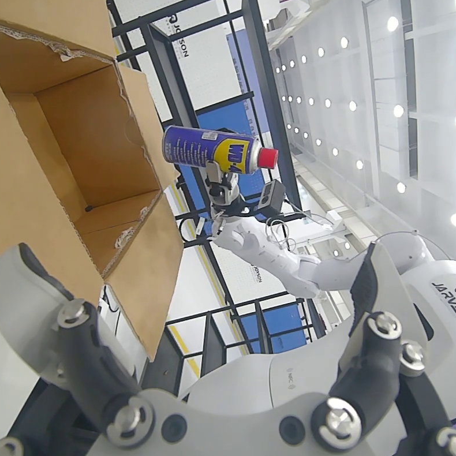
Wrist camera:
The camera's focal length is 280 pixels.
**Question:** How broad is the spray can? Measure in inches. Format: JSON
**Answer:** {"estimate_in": 2.2}

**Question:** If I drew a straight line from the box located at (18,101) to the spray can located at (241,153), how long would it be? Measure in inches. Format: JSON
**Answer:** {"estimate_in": 14.2}

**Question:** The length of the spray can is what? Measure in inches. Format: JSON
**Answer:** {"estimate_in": 7.7}

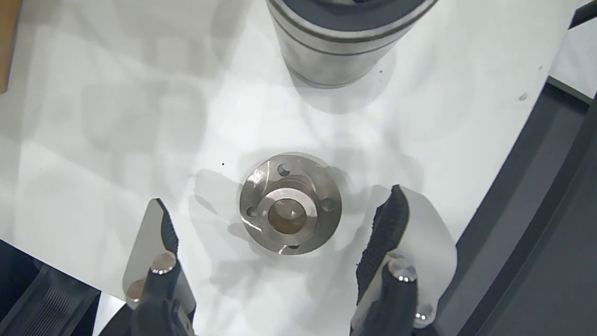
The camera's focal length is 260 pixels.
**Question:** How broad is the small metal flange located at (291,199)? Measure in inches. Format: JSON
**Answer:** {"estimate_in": 2.2}

